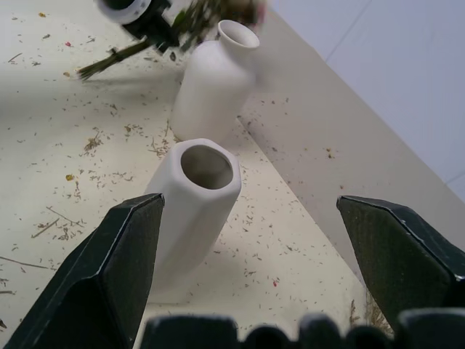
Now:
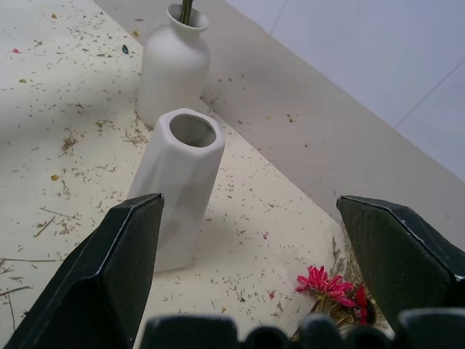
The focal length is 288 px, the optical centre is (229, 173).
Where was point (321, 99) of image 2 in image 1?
[368, 138]
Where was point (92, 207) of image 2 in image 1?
[99, 216]
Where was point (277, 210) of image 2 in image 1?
[295, 255]
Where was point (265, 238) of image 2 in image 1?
[275, 285]
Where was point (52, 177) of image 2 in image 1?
[67, 177]
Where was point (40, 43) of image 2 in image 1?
[93, 39]
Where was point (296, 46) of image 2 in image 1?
[350, 77]
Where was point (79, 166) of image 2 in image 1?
[97, 169]
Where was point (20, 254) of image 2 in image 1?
[13, 253]
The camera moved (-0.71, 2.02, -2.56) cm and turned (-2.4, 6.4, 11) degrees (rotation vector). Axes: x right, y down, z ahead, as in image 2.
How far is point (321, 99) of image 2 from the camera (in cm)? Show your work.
Match in image 1: (368, 138)
Lens distortion: small
Corrected for the turn = (368, 138) rotated by (2.4, -6.4, -11) degrees = (321, 106)
Disparity in y = 106 - 99 = 7 px, too small to triangulate
Estimated depth ~ 61.5 cm
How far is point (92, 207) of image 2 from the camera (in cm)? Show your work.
Match in image 1: (99, 216)
Lens distortion: small
Corrected for the turn = (99, 216) rotated by (2.4, -6.4, -11) degrees = (70, 234)
Disparity in y = 234 - 207 = 27 px
Pixels from centre = 234 - 173 = 61 px
Depth = (focal length * move down - pixels from centre * move ahead) / disparity = (288 * 2.02 - 61 * (-2.56)) / 27 = (581.76 - (-156.16)) / 27 = 737.92 / 27 = 27.3 cm
